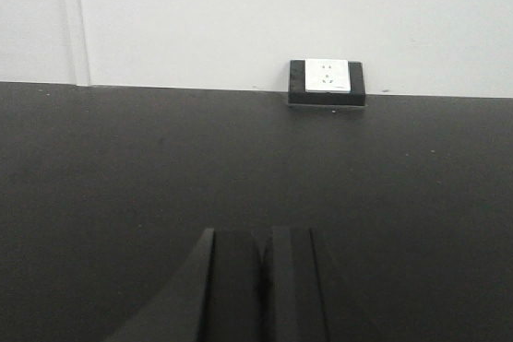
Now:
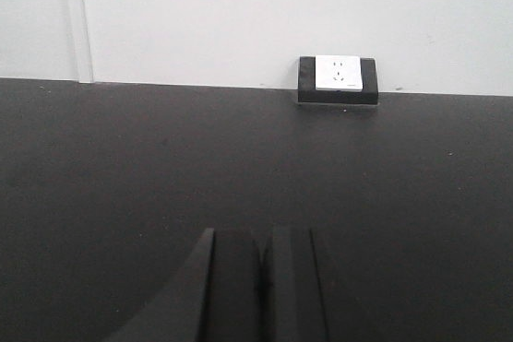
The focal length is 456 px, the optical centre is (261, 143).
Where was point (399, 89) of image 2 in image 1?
[385, 91]
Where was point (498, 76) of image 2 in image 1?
[479, 79]
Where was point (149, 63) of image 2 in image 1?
[144, 66]
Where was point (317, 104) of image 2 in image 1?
[307, 106]
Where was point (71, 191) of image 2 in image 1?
[74, 188]
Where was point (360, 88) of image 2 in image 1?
[348, 90]
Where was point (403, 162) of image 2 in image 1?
[388, 160]
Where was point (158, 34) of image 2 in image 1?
[153, 39]
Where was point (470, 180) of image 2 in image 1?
[450, 175]
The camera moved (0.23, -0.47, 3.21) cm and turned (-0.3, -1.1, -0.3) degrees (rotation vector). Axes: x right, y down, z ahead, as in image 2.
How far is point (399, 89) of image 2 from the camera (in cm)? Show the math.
In image 1: (385, 91)
Lens distortion: small
Without the rotation = (385, 91) rotated by (0.3, 1.1, 0.3) degrees = (395, 89)
Parallax in x = 395 - 399 = -4 px, too small to triangulate
Depth by eye ≈ 89.5 cm
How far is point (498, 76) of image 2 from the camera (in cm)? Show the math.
In image 1: (479, 79)
Lens distortion: small
Without the rotation = (479, 79) rotated by (0.3, 1.1, 0.3) degrees = (490, 77)
Parallax in x = 490 - 498 = -8 px, too small to triangulate
Depth by eye ≈ 87.2 cm
